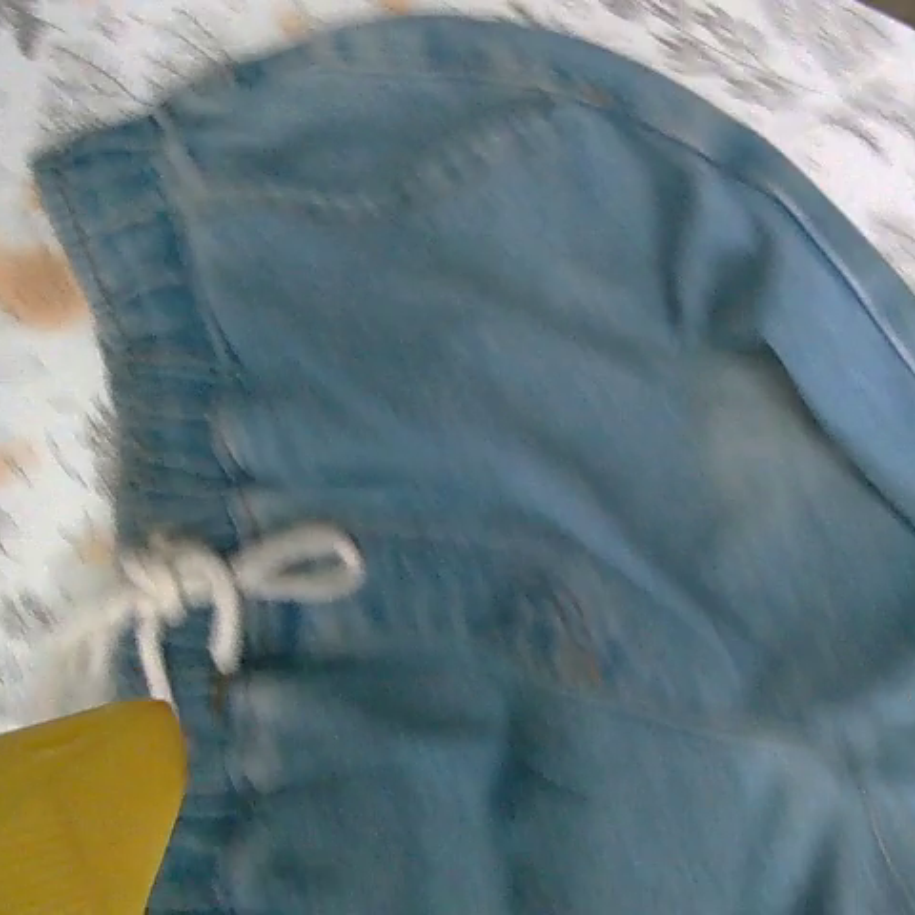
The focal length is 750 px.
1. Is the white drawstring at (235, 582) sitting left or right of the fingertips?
Left
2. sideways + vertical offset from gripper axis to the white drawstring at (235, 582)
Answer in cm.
10.8cm left and 8.1cm down
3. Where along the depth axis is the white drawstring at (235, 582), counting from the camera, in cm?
Roughly 26.1cm
